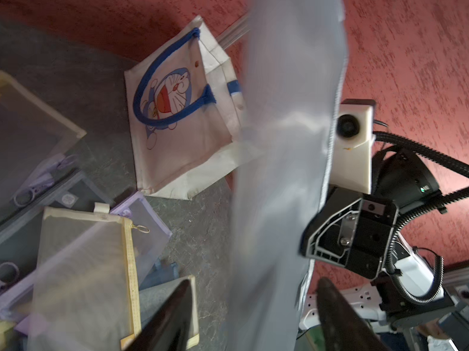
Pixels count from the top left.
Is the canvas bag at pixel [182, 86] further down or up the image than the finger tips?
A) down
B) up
B
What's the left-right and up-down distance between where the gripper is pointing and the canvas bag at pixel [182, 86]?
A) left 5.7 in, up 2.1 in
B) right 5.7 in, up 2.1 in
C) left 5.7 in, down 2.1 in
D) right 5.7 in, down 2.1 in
A
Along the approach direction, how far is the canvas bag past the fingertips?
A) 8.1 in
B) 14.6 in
B
